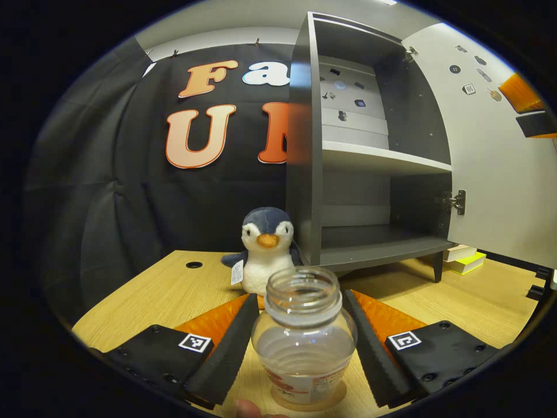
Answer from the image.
Prompt: Give me the range from the camera to the point at (278,238). Answer in centimetres. No need to be exact.
Response: 35

Prompt: how far away is the point at (383,273) from the camera in this shot
Answer in centimetres. No need to be exact.
Response: 45

Prompt: Can you tell how far the point at (241,256) is from the camera? Answer in centimetres. No need to be exact.
Response: 39

Prompt: Is the separation between the point at (270,208) and the camera under 20cm? (Y/N)
Response: N

